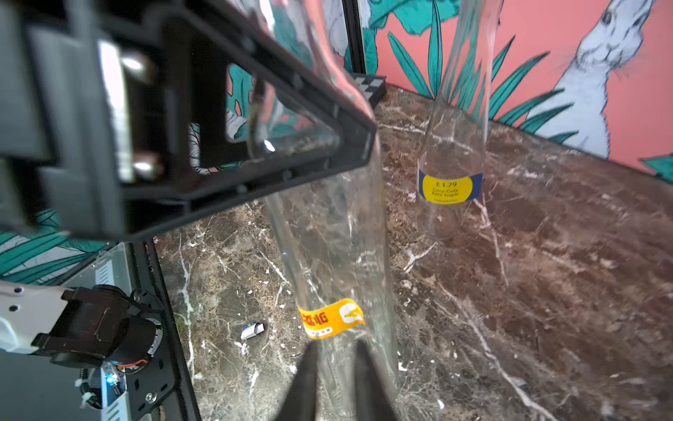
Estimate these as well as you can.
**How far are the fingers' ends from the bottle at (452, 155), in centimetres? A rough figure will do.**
about 24 cm

